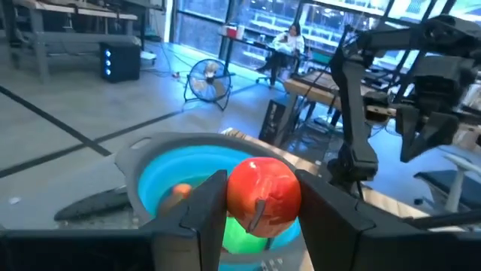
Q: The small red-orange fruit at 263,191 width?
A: I'd say 2.8 centimetres.
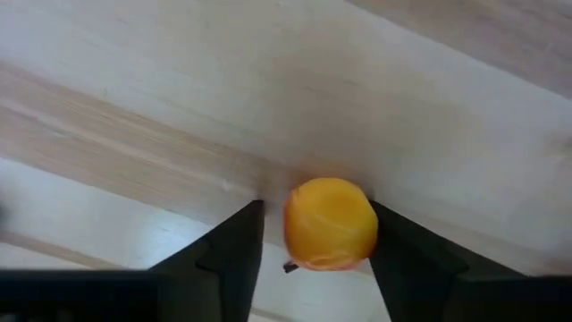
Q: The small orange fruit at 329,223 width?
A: I'd say 3.0 centimetres.
